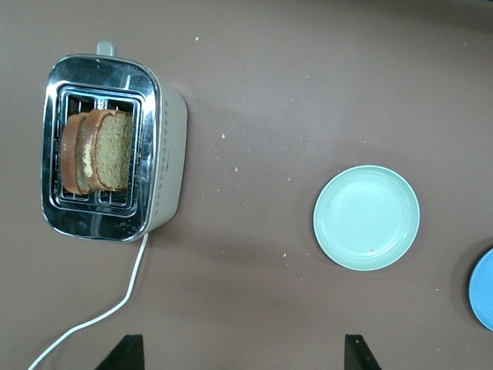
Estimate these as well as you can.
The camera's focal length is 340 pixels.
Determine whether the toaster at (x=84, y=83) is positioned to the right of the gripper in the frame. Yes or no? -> no
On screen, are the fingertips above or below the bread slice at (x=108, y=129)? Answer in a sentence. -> In the frame, the fingertips are below the bread slice at (x=108, y=129).
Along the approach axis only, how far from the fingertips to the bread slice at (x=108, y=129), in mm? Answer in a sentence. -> Along where the gripper points, the separation between its tips and the bread slice at (x=108, y=129) is 279 millimetres.
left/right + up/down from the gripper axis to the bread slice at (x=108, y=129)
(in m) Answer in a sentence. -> Aligning the claw with the bread slice at (x=108, y=129) in the gripper's frame takes 0.191 metres to the left and 0.144 metres up.
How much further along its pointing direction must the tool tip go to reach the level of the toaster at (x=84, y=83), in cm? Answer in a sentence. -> For the fingertips to be even with the toaster at (x=84, y=83), the arm must advance 29.4 centimetres.
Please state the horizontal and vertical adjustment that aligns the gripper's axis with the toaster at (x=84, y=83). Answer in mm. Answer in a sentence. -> The in-plane displacement from the gripper axis to the toaster at (x=84, y=83) amounts to 227 millimetres to the left and 205 millimetres up.
